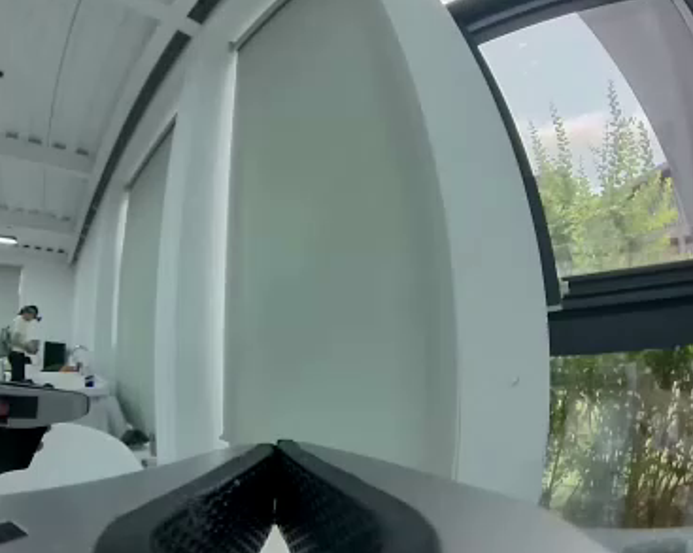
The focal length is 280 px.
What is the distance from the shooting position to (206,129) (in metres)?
1.04

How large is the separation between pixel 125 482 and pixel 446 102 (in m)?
0.45

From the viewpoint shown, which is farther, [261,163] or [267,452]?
[261,163]

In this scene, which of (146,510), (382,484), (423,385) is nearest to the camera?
(146,510)

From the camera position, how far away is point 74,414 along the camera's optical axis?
154 mm

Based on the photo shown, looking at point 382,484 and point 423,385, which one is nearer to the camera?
point 382,484

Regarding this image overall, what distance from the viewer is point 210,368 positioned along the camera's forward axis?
0.89m

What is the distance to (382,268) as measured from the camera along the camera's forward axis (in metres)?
0.62

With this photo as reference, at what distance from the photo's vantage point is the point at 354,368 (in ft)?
2.05

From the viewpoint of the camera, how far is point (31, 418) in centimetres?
12.0

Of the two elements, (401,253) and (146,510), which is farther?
(401,253)

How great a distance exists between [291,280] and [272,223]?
0.21 m

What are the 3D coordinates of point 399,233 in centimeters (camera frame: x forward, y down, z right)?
(60.3, -8.9, 11.0)

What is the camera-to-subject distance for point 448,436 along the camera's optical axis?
482 millimetres

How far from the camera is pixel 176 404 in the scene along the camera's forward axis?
0.77 m

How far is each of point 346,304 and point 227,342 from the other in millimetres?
525

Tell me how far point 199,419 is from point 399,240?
864mm

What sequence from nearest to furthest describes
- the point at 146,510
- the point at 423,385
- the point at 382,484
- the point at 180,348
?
the point at 146,510 < the point at 382,484 < the point at 423,385 < the point at 180,348

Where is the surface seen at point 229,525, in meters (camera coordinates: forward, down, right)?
(0.061, 0.074, -0.030)

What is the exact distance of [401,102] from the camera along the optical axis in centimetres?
62.7

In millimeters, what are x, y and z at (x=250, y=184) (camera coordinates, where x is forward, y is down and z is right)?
(956, -337, -330)

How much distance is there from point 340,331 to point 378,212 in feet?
0.92

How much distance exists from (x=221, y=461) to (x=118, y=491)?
3.6 cm
